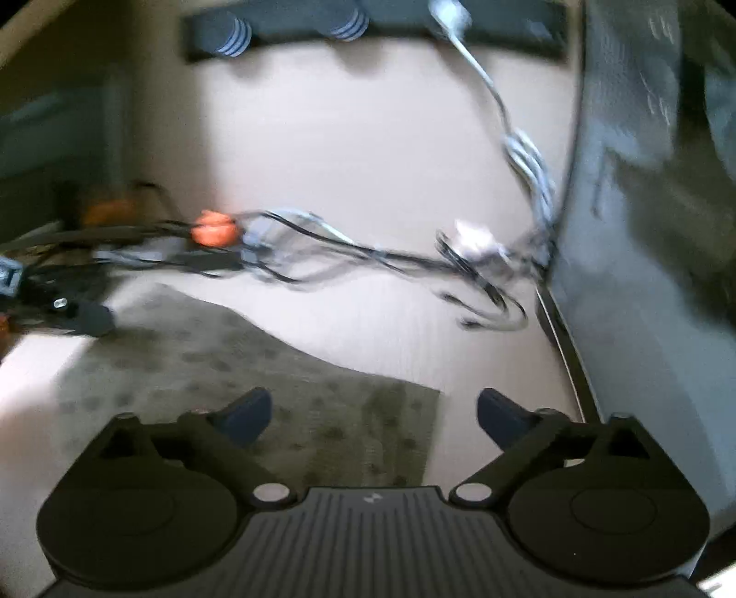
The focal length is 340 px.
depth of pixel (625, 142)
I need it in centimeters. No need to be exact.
19 cm
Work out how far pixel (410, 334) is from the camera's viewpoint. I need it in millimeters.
341 mm
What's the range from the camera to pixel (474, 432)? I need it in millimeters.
244 mm
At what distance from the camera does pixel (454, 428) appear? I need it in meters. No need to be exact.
0.25 m
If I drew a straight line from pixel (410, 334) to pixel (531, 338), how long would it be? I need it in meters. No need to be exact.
0.13 m
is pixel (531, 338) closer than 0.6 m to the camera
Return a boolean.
True
